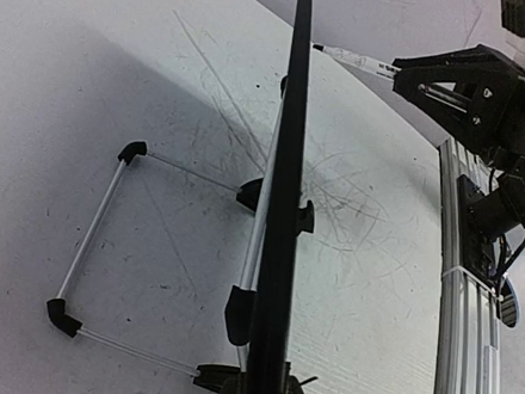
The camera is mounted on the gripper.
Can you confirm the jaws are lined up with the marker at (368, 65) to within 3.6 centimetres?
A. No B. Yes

A. No

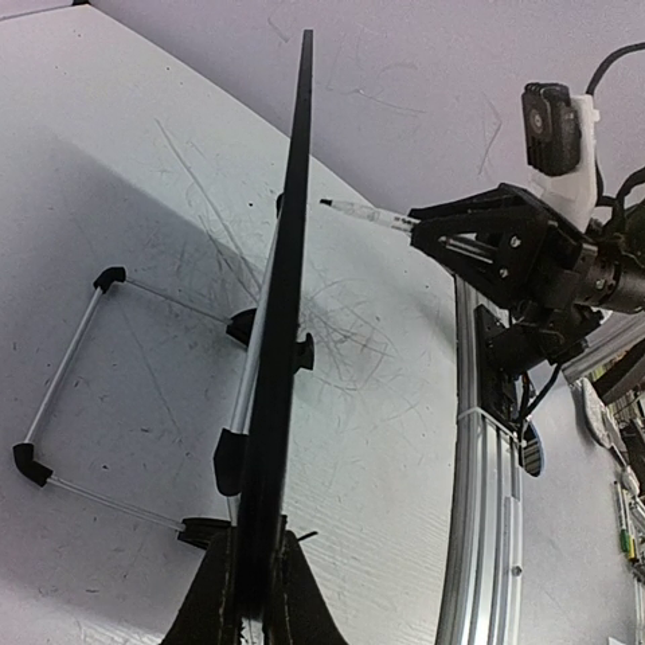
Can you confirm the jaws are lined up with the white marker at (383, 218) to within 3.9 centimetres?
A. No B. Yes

A. No

